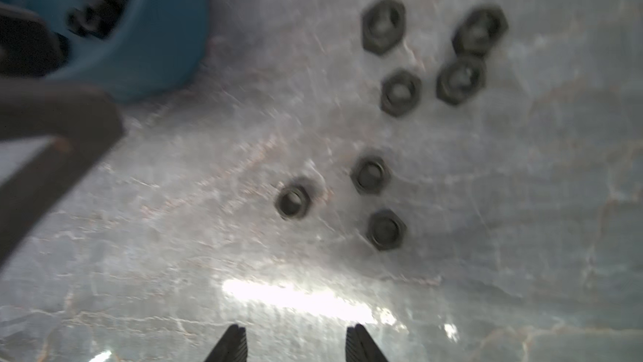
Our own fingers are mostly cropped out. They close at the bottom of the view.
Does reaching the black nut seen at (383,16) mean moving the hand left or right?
Right, no doubt.
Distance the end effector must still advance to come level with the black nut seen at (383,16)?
11.2 centimeters more.
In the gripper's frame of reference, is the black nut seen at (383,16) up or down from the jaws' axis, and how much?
Go 11.3 centimeters up.
